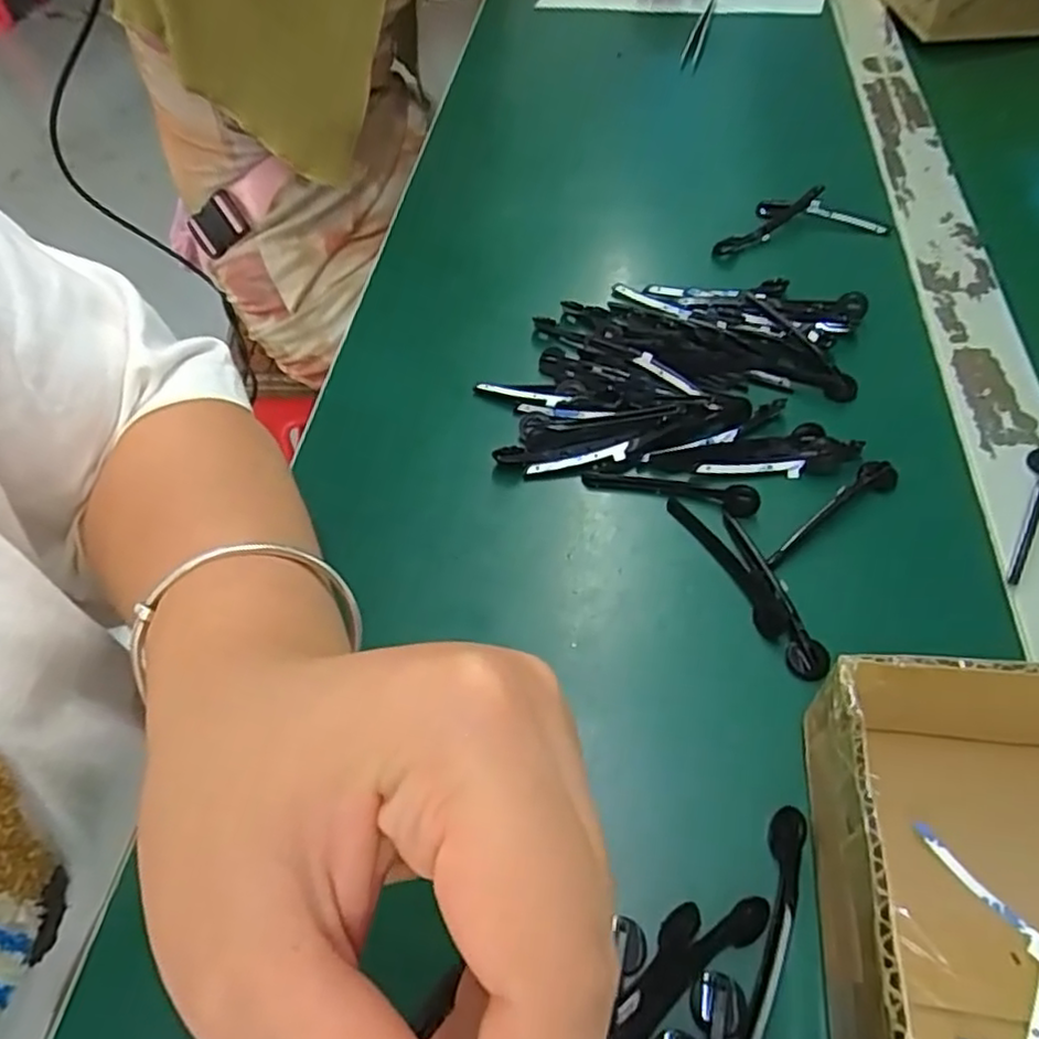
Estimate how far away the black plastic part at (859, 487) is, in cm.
28.6
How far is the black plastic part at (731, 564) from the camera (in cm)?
28.0
